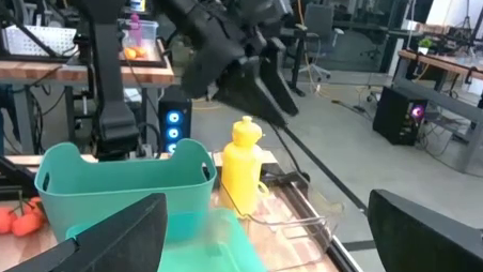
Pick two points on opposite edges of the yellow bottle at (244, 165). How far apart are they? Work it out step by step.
True span ≈ 6.7 cm
Edge pixels: (223, 164), (260, 167)
Span in the image = √((260 − 223)² + (167 − 164)²) = 37 px
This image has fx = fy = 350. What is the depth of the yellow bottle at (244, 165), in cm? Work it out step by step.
Distance from the camera = focal length × true span ÷ span in the image = 350 × 6.7 ÷ 37 = 63.4 cm
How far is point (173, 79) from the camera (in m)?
1.643
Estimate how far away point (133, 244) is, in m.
0.080
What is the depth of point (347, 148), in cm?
337.3
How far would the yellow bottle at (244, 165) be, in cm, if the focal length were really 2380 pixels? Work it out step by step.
Distance from the camera = focal length × true span ÷ span in the image = 2380 × 6.7 ÷ 37 = 431.0 cm
